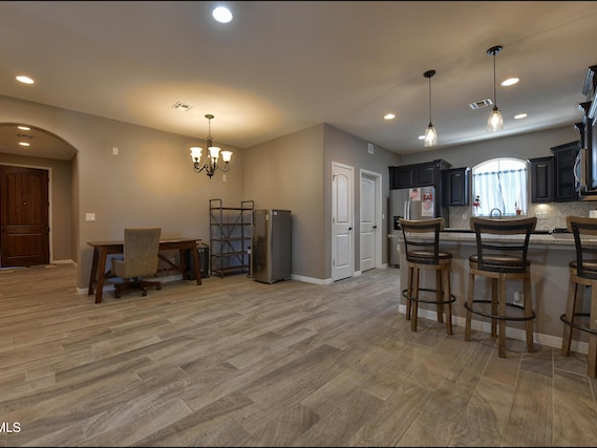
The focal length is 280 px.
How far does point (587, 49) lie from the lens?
2812mm

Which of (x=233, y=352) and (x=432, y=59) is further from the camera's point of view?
(x=432, y=59)

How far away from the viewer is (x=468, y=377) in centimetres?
203

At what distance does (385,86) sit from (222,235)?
12.7 feet

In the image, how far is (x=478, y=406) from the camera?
172 cm

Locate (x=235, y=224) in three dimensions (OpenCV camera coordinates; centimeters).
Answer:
(-129, 0, 558)

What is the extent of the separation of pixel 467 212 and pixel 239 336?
5.68 meters

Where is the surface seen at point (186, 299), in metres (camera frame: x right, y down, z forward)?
(-1.56, 1.04, 3.76)

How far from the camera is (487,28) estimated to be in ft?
7.97

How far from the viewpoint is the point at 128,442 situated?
137 cm

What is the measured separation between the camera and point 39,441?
1.35 metres

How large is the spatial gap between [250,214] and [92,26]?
4.21 metres

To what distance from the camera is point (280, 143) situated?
536cm

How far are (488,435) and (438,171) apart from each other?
17.5 ft

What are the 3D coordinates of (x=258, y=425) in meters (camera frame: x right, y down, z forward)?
(-0.22, 1.10, 1.51)

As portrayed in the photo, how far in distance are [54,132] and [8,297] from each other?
2.39 m

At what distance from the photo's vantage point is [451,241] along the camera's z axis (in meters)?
3.00

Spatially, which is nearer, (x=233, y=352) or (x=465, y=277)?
(x=233, y=352)

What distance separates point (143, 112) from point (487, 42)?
4.20m

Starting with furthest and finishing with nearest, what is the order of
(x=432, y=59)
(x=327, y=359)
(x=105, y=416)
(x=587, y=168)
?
1. (x=587, y=168)
2. (x=432, y=59)
3. (x=327, y=359)
4. (x=105, y=416)

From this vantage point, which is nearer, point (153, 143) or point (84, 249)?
point (84, 249)

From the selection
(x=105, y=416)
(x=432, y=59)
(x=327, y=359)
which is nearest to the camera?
(x=105, y=416)

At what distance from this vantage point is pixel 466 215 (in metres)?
6.25
